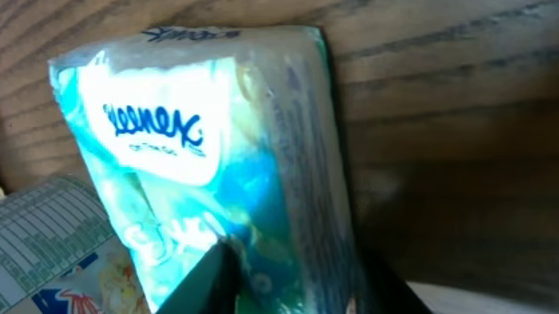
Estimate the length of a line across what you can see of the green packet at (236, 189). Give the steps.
True span ≈ 5.1 cm
Endpoints: (107, 209), (342, 174)
Span in the image = √((342 - 107)² + (209 - 174)²) = 238 px
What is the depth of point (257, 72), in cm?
6.6
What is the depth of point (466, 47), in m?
0.069
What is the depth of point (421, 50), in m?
0.073
